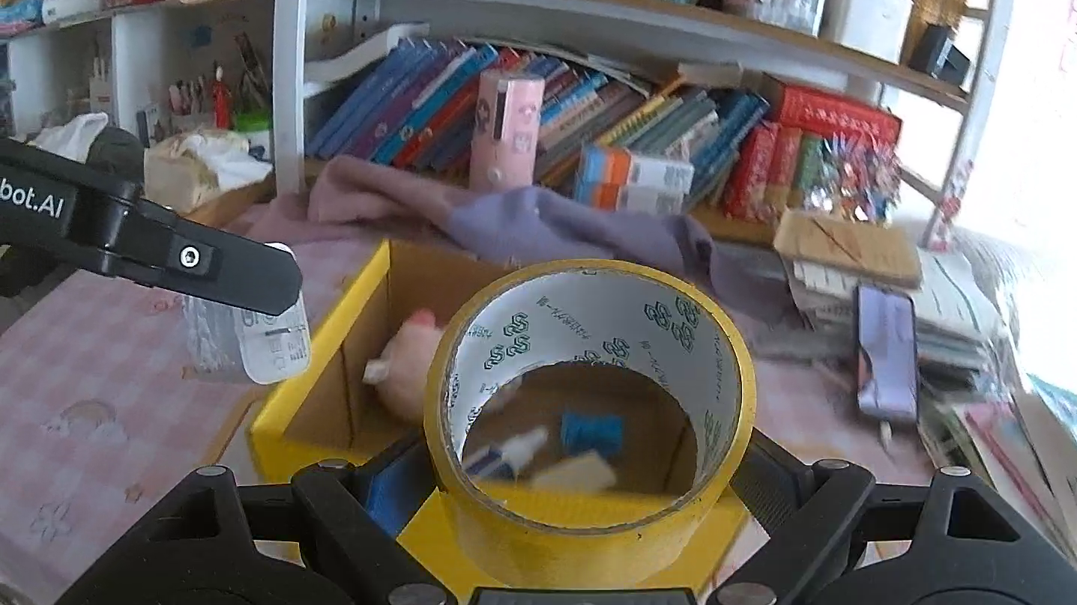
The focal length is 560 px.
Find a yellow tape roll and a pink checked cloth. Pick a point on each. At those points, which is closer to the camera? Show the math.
Yellow tape roll: at (614, 312), depth: about 15.4 cm
Pink checked cloth: at (106, 424), depth: about 32.0 cm
Comparison: 15.4 < 32.0
Closer to the camera: yellow tape roll
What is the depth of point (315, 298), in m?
0.526
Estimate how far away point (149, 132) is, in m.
0.760
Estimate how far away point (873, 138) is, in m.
0.745
